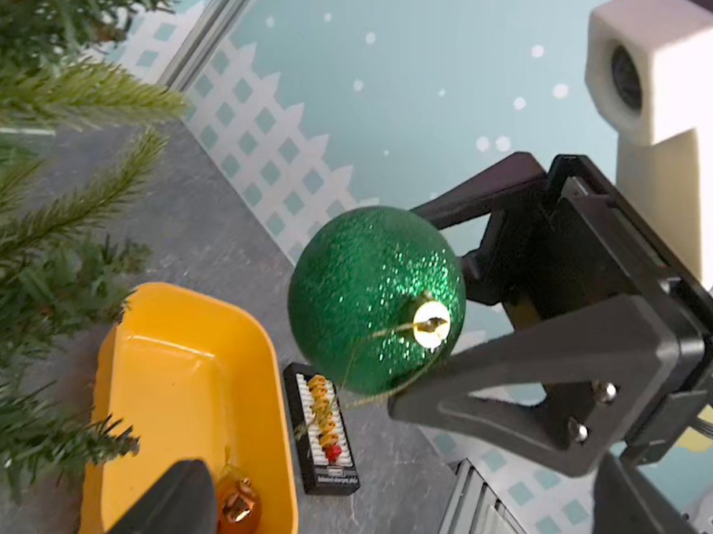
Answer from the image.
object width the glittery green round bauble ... 2.0in
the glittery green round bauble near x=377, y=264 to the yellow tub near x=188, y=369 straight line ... 18.6in
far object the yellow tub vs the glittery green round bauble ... The yellow tub
